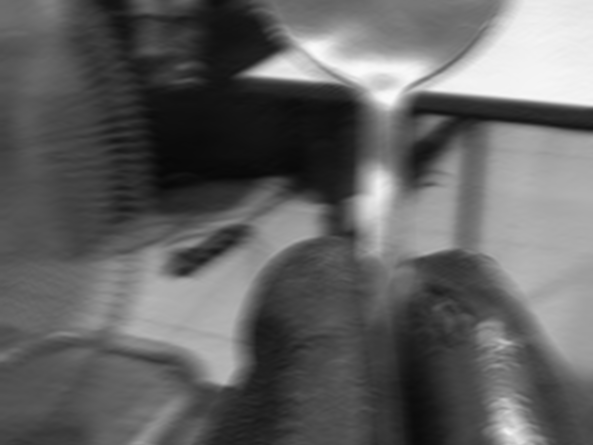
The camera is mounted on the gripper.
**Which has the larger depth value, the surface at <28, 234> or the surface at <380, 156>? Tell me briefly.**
Farther: the surface at <28, 234>

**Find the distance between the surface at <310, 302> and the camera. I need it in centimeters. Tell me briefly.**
Around 7.6 cm.

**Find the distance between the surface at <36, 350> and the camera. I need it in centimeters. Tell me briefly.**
Estimated at 60.8 cm.

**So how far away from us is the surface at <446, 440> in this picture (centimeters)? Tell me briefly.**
6.4 cm or so.

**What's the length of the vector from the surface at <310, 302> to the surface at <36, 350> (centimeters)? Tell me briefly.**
Around 57.3 cm.

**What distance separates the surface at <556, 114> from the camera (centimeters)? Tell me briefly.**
60.7 cm or so.

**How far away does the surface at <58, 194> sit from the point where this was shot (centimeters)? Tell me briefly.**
Looks like 58.7 cm.

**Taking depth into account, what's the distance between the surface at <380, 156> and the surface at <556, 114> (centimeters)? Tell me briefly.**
About 53.1 cm, straight-line.

